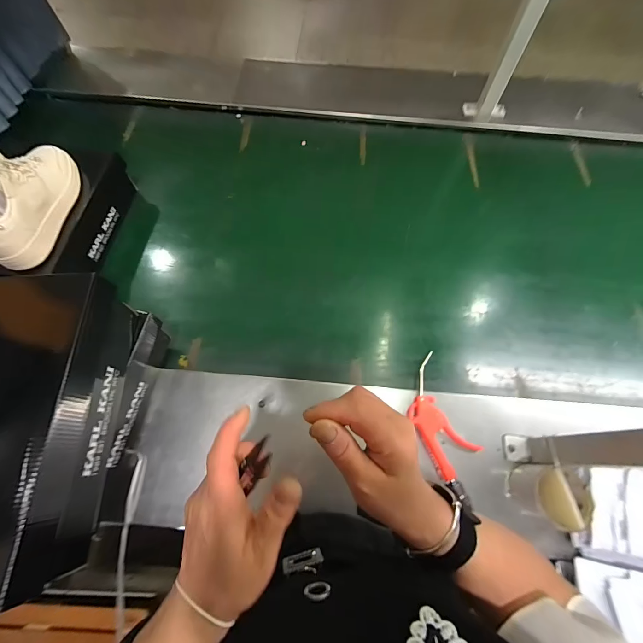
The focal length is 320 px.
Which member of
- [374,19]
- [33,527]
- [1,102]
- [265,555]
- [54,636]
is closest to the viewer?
[265,555]

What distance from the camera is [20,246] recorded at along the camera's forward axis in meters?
0.506

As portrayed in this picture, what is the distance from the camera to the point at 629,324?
67.5 centimetres

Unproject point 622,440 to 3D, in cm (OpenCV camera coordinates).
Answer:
(36.2, 14.2, 38.8)

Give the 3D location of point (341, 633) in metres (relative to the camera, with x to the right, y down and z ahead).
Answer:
(0.018, 0.295, 0.310)

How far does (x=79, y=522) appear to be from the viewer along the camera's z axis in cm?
35.7

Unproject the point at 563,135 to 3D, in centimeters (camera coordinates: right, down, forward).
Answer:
(67.3, -52.1, 87.7)

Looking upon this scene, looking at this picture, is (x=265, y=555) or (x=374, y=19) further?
(x=374, y=19)

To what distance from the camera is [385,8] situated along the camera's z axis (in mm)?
1854

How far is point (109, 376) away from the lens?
41.6 cm

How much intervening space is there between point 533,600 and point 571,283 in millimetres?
623

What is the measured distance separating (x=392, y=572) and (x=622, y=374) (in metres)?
0.626

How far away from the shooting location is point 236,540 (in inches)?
8.23

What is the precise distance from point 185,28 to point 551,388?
8.517ft

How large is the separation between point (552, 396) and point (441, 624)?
0.537m

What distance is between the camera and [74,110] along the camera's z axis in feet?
2.882

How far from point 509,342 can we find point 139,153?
99.8 cm

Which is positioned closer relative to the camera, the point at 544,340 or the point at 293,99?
the point at 544,340

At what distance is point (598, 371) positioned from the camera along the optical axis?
0.634 meters

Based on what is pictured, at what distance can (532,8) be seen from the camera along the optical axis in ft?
2.144

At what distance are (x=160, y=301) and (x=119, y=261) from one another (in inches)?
7.51

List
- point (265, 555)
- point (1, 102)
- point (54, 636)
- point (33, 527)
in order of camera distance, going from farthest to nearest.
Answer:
1. point (1, 102)
2. point (54, 636)
3. point (33, 527)
4. point (265, 555)
